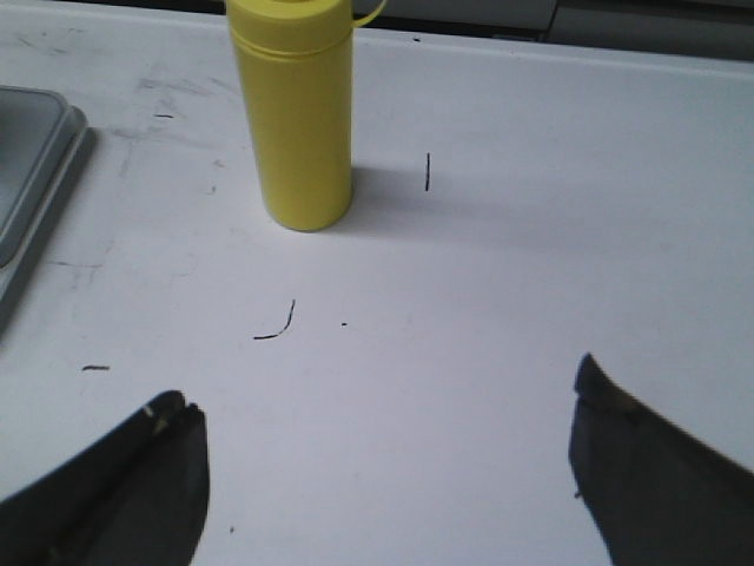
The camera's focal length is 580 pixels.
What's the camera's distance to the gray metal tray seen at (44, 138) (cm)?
38.8 cm
